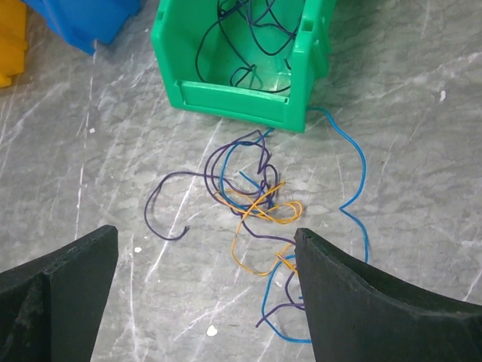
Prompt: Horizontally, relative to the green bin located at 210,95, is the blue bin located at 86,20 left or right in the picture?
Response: left

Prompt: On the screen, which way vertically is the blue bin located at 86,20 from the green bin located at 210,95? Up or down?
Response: up

